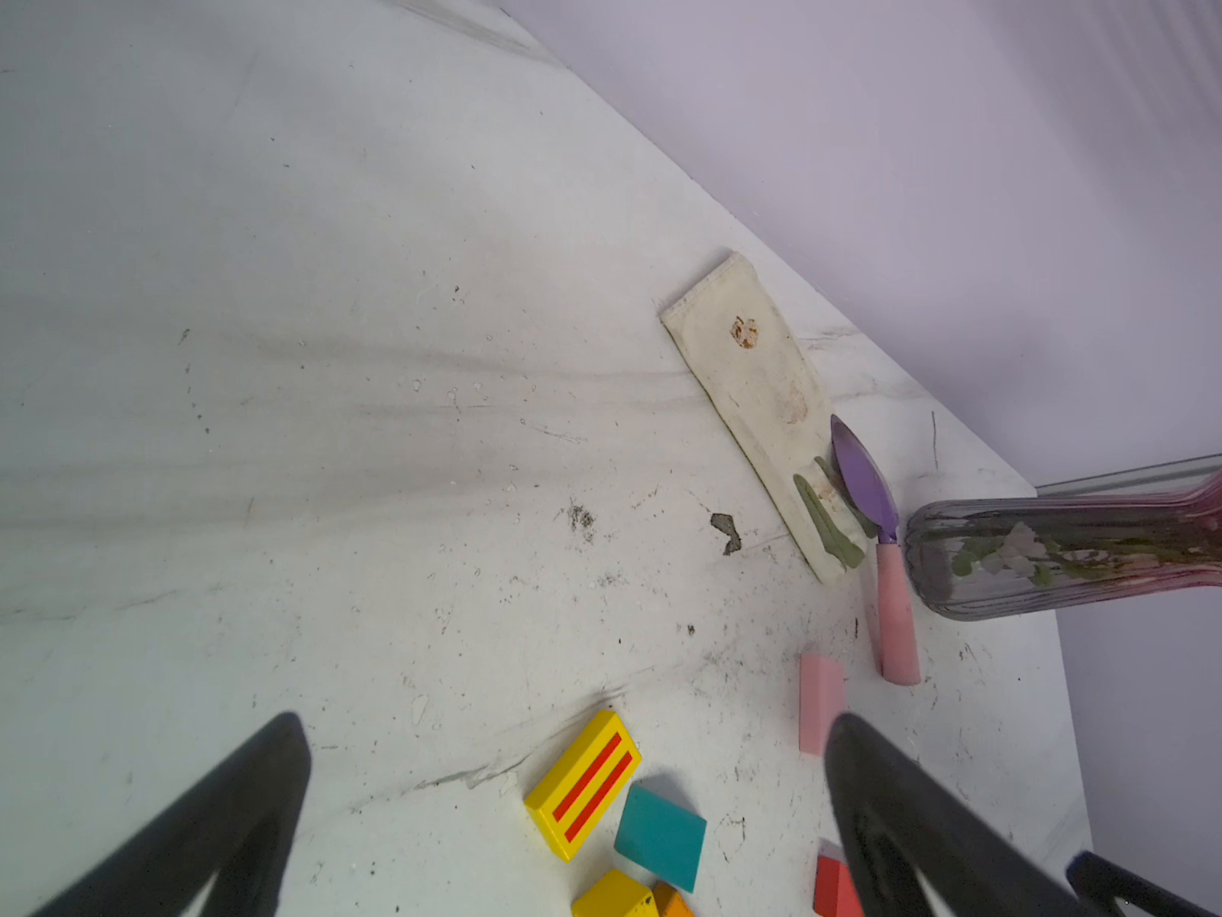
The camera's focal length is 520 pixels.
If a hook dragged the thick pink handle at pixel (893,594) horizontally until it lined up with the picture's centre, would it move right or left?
left

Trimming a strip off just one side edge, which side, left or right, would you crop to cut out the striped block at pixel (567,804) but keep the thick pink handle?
left

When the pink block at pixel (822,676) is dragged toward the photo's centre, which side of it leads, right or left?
left

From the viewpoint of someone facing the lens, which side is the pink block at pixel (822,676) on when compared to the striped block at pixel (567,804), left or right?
left

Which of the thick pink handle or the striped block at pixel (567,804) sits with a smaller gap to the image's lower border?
the striped block

